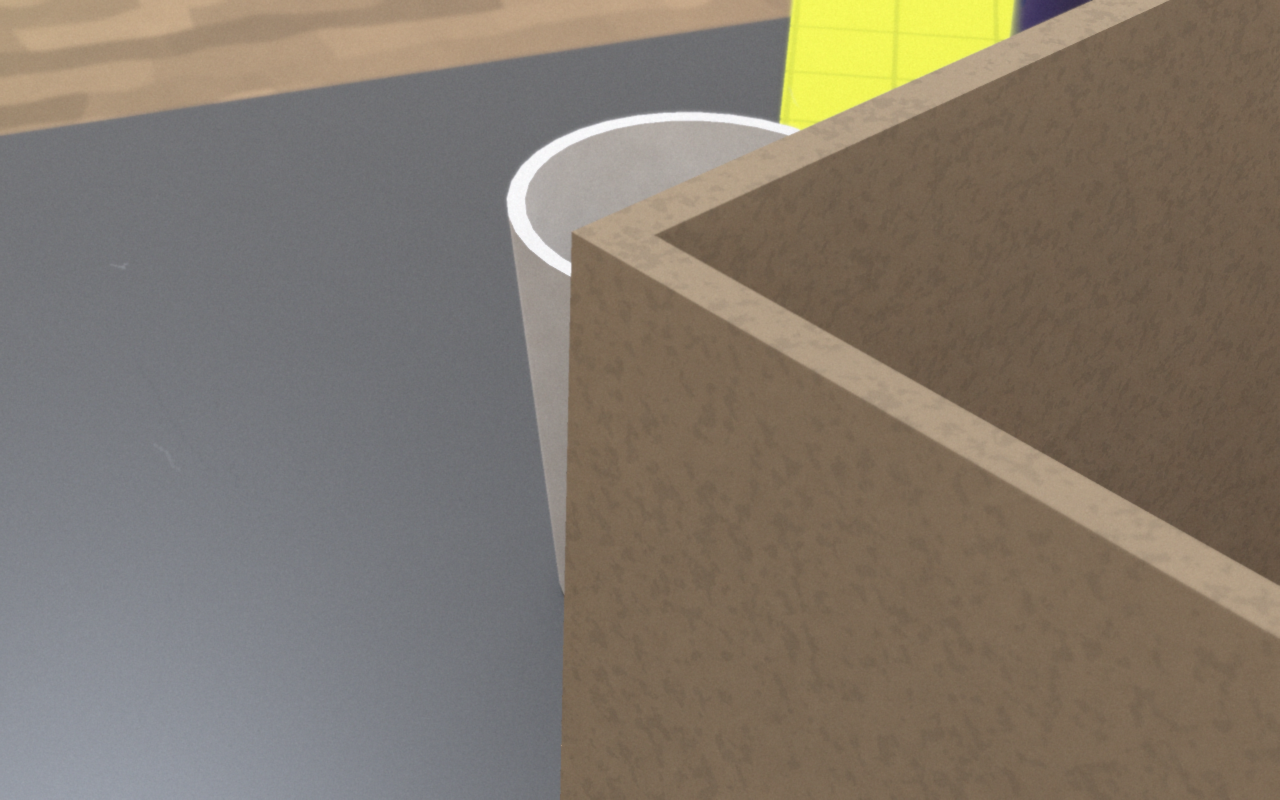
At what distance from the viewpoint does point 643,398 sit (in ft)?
0.966

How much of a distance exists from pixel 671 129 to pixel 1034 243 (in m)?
0.169

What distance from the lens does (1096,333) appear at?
366mm

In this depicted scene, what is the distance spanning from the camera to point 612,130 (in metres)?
0.503

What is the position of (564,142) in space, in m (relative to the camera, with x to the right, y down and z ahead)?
(-0.013, -0.045, 0.498)

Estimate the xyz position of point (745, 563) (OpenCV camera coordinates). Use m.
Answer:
(0.011, 0.017, 0.292)

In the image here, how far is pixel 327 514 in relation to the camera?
21.23 inches

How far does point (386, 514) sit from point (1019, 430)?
20.3 centimetres

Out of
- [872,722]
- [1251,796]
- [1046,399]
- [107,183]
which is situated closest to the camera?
[1251,796]

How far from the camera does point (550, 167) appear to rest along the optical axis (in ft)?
1.621

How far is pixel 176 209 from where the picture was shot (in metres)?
0.633

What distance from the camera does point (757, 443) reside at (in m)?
0.283

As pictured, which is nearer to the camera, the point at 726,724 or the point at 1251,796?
the point at 1251,796

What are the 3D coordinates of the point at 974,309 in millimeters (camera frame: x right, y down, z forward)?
(40, -11, 342)

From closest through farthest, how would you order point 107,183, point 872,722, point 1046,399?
point 872,722 < point 1046,399 < point 107,183

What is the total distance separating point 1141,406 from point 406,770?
0.516ft

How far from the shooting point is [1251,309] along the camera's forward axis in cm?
39.3

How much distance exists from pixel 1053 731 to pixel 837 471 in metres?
0.033

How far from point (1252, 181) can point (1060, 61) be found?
0.185 feet

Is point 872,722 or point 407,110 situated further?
point 407,110

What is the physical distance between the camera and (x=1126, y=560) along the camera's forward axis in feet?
0.821

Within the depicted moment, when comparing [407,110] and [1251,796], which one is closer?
[1251,796]
